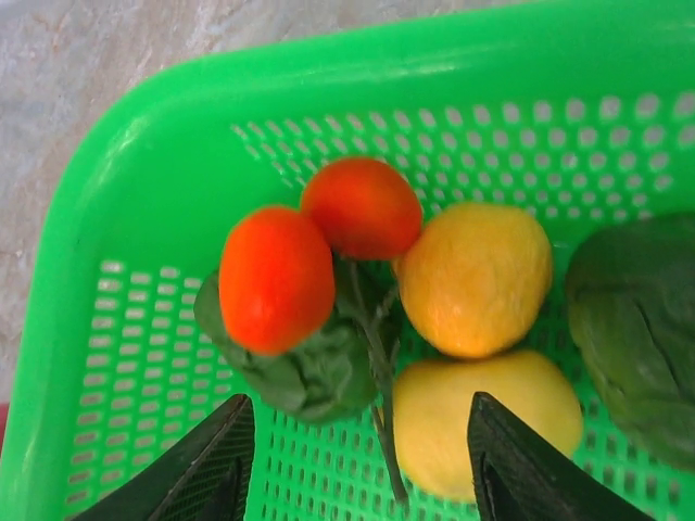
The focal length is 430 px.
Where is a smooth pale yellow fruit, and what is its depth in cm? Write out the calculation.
Location: (474, 276)
Opposite edges: (428, 340), (527, 214)
Apparent size = √((527 − 428)² + (340 − 214)²) = 160 px
Actual size ≈ 5.3 cm
Distance from the camera = focal length × actual size ÷ apparent size = 430 × 5.3 ÷ 160 = 14.2 cm
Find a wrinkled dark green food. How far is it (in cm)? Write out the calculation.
Location: (631, 276)
Opposite edges: (630, 223), (630, 436)
Apparent size = 436 − 223 = 213 px
Actual size ≈ 6.1 cm
Distance from the camera = focal length × actual size ÷ apparent size = 430 × 6.1 ÷ 213 = 12.3 cm
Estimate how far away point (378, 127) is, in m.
0.124
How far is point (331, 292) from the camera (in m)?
0.125
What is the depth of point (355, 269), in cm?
14.8
